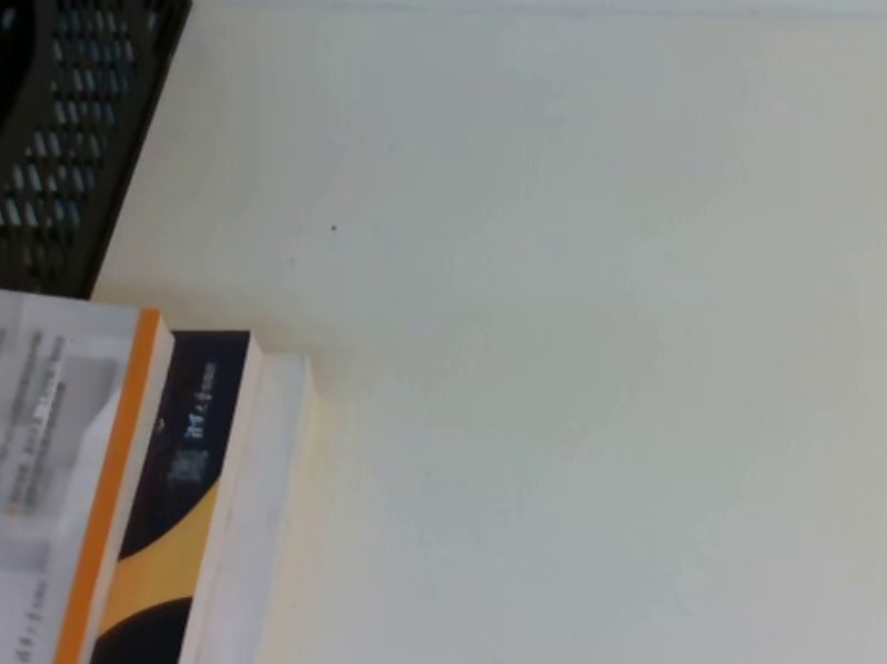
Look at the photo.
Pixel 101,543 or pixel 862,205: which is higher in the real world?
pixel 101,543
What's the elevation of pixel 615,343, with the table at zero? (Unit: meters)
0.000m
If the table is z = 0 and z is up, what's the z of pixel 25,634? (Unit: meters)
0.057m
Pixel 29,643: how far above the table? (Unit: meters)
0.057m
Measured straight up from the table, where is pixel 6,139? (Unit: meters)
0.095m
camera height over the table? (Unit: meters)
0.438m
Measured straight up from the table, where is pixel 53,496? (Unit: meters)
0.060m
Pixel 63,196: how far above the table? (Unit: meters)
0.045m
